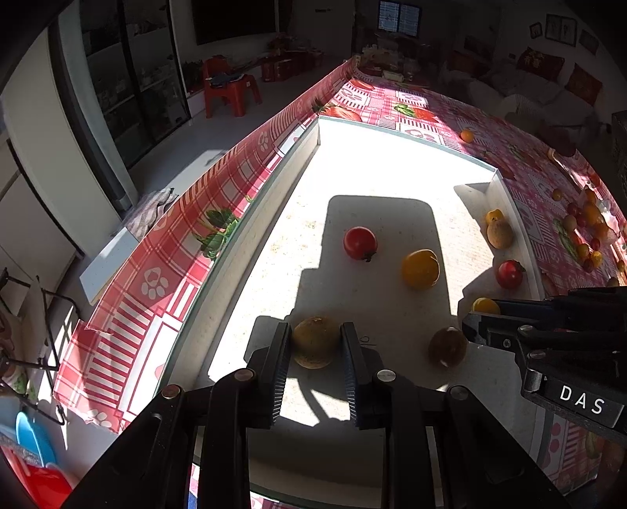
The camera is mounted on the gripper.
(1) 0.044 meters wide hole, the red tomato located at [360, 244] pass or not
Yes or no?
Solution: Yes.
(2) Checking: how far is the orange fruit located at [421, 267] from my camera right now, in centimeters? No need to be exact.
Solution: 13 centimeters.
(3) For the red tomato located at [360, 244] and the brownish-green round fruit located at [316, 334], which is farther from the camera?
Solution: The red tomato.
